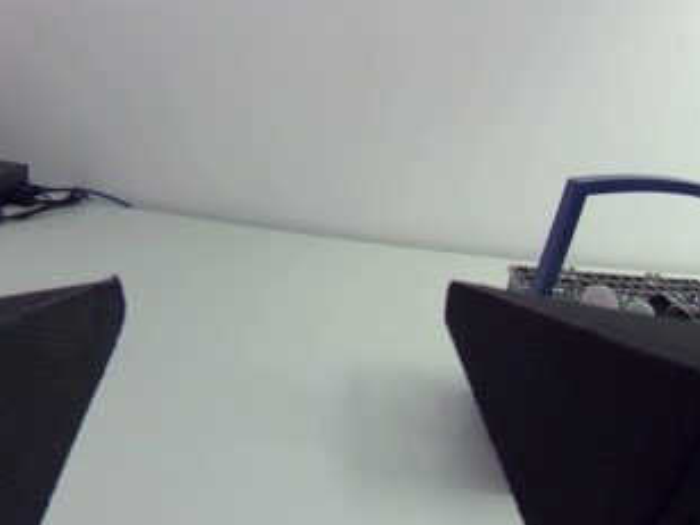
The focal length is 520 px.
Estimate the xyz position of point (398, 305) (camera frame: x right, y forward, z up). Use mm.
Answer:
(58, 606, -52)

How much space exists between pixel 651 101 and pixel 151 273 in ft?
2.71

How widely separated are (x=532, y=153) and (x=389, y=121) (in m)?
0.24

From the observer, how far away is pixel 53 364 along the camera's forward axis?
7.7 centimetres

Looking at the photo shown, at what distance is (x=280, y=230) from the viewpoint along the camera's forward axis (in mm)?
823

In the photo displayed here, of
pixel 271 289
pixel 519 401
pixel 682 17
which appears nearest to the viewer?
pixel 519 401

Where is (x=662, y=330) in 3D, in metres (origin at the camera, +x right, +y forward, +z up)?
(0.045, 0.064, -0.012)

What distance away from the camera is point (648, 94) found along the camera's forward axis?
74.8cm

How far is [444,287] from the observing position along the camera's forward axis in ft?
2.22

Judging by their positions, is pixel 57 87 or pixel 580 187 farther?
pixel 57 87

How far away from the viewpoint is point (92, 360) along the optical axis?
92 mm

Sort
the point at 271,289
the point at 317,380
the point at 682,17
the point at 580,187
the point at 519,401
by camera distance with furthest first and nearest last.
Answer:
the point at 682,17 → the point at 271,289 → the point at 317,380 → the point at 580,187 → the point at 519,401

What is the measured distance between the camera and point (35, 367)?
71mm

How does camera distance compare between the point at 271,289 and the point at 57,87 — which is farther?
the point at 57,87

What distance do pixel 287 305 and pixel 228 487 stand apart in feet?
0.92

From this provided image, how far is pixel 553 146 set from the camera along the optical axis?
779 mm

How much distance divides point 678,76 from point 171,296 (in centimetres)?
87.8

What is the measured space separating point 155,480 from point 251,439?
79 millimetres

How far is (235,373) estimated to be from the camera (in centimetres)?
42.6

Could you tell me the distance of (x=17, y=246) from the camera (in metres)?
0.56

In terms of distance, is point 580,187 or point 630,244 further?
point 630,244

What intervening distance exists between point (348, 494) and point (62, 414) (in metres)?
0.27

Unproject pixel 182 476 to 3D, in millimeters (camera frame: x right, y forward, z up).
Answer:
(-102, 302, -142)
